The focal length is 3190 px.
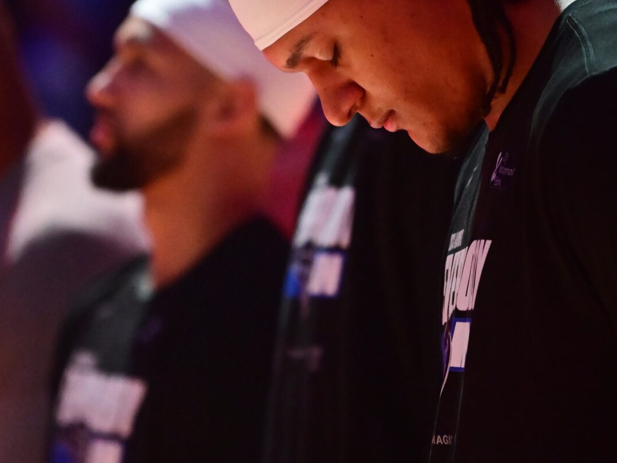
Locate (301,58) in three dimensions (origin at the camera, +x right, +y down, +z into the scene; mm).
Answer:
(-8, -205, 3793)

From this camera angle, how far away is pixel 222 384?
20.1 feet

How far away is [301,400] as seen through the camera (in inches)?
204

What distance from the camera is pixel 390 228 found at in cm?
500

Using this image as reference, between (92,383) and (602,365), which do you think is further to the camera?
(92,383)

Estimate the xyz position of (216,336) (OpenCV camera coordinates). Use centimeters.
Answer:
(-18, 20, 621)

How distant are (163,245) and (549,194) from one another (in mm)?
3645

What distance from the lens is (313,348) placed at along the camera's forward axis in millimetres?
5204

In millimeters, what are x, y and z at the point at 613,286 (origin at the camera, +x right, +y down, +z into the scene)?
(289, 52, 3018)

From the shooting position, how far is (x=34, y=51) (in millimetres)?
11449

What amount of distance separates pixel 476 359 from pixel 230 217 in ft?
11.2

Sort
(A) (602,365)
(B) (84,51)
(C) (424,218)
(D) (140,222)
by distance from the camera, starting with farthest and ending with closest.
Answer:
1. (B) (84,51)
2. (D) (140,222)
3. (C) (424,218)
4. (A) (602,365)

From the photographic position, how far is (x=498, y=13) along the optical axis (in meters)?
3.56

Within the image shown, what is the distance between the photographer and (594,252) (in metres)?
3.05

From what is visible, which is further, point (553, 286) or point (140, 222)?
point (140, 222)

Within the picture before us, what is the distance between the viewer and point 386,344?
507cm

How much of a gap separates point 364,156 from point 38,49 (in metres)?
6.36

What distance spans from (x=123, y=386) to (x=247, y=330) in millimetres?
292

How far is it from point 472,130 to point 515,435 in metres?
0.56

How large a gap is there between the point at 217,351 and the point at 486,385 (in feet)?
9.72

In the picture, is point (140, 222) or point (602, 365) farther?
point (140, 222)

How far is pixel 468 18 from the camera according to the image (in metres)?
3.57

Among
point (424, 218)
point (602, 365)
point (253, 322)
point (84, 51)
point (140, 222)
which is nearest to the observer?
point (602, 365)
